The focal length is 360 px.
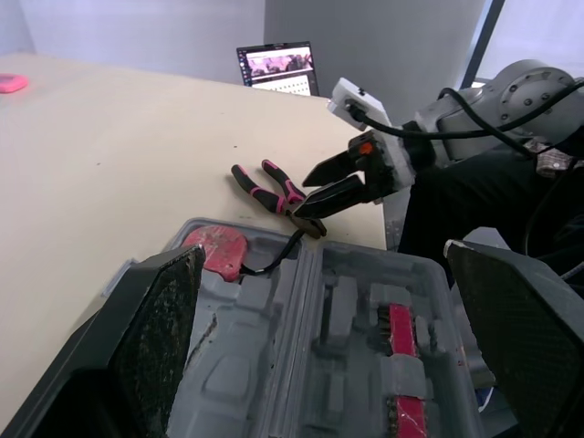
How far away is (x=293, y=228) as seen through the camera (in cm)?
37.5

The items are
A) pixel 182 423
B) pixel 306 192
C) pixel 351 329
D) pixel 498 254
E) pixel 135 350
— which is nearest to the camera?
pixel 135 350

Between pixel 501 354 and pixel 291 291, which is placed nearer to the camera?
pixel 501 354

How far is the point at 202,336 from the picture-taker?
0.261 m

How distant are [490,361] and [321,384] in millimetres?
180

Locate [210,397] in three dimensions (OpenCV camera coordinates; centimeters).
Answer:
(-5.3, 11.5, 22.8)

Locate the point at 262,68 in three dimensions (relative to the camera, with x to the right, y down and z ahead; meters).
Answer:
(-0.082, -0.397, 0.944)

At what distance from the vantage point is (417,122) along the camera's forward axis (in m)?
0.329

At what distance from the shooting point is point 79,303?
0.921ft

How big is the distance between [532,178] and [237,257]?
84.2cm

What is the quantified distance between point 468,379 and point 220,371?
0.164 m

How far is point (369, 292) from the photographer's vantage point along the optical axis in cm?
30.4

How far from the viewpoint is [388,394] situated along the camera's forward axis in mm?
227

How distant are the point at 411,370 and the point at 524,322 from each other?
0.188 meters

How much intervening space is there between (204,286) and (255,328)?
59mm

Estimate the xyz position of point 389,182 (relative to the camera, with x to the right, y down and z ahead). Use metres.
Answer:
(0.086, -0.033, 0.322)

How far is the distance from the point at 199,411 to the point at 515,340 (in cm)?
20.5

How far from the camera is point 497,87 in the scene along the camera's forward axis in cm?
28.8

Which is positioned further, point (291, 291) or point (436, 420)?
point (291, 291)

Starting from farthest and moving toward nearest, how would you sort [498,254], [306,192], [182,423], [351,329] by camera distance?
[306,192], [351,329], [182,423], [498,254]

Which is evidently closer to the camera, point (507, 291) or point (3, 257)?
point (507, 291)

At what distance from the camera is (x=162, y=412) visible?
0.232 ft

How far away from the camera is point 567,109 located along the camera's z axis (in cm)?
27.2
